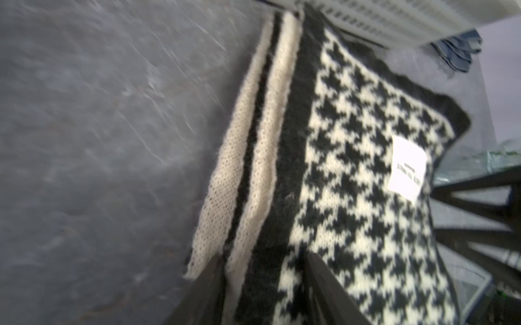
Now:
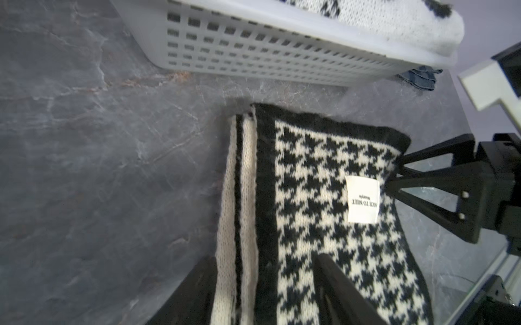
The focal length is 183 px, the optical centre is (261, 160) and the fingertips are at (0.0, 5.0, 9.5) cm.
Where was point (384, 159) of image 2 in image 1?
[437, 134]
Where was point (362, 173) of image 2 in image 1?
[411, 138]
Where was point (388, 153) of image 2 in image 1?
[443, 128]
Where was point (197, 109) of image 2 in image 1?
[227, 38]
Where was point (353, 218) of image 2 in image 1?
[394, 188]
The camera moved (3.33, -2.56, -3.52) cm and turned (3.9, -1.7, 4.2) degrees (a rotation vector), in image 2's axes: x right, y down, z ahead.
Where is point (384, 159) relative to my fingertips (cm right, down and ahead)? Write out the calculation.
Same point in image 1: (437, 134)
Lens distortion: small
Corrected for the turn = (437, 134) rotated by (-3.9, 1.7, -4.2) degrees = (444, 133)
Disparity in x = 444 − 384 = 60 px
Pixels from centre = 444 − 261 = 183 px
Depth = (focal length × move right − pixels from centre × move ahead) / disparity = (183 × 3.33 − 183 × (-3.52)) / 60 = (609.39 − (-644.16)) / 60 = 1253.55 / 60 = 20.9 cm
Right of the camera = (x − centre x) × depth / focal length = (384 − 261) × 20.9 / 183 = 14.0 cm
Down from the camera = (y − centre y) × depth / focal length = (159 − 160) × 20.9 / 183 = -0.1 cm
From the fingertips = (right, down, depth) − fingertips = (14.0, -0.1, 20.9) − (0.0, 5.0, 9.5) = (14.0, -5.1, 11.4) cm
Between the fingers? no
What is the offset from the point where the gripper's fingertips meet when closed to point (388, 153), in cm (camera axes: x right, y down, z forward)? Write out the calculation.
Same point in image 1: (443, 128)
Lens distortion: small
Corrected for the turn = (443, 128) rotated by (-3.9, 1.7, -4.2) degrees = (449, 126)
Disparity in x = 449 − 388 = 61 px
Pixels from centre = 449 − 261 = 188 px
Depth = (focal length × move right − pixels from centre × move ahead) / disparity = (183 × 3.33 − 188 × (-3.52)) / 61 = (609.39 − (-661.76)) / 61 = 1271.15 / 61 = 20.8 cm
Right of the camera = (x − centre x) × depth / focal length = (388 − 261) × 20.8 / 183 = 14.4 cm
Down from the camera = (y − centre y) × depth / focal length = (153 − 160) × 20.8 / 183 = -0.8 cm
From the fingertips = (right, down, depth) − fingertips = (14.4, -0.8, 20.8) − (0.0, 5.0, 9.5) = (14.4, -5.8, 11.3) cm
Between the fingers? no
